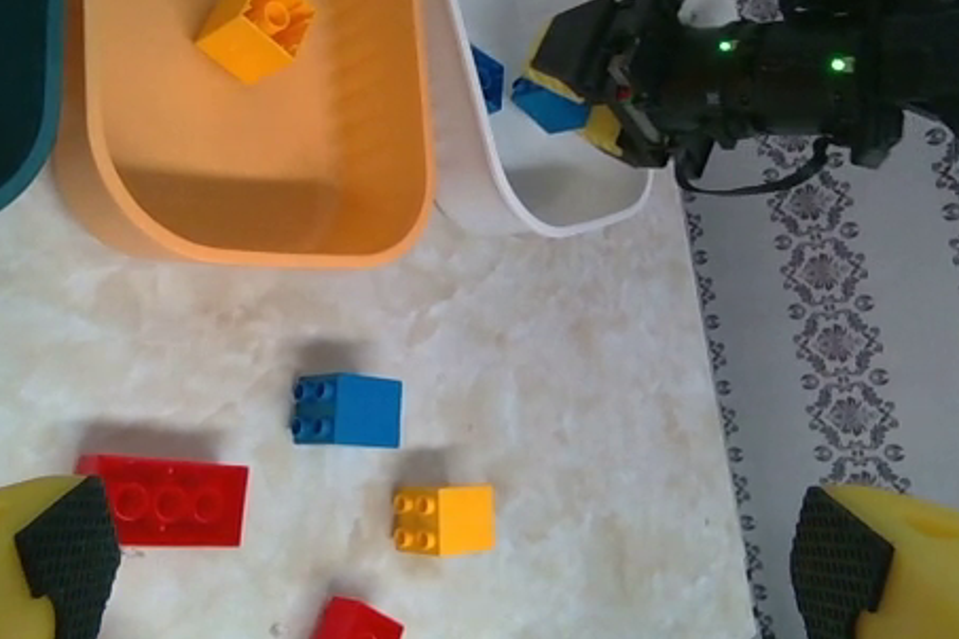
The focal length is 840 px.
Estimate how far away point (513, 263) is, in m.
0.52
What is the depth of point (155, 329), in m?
0.35
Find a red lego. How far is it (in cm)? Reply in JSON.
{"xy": [168, 502], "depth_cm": 31.9}
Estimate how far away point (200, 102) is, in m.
0.38
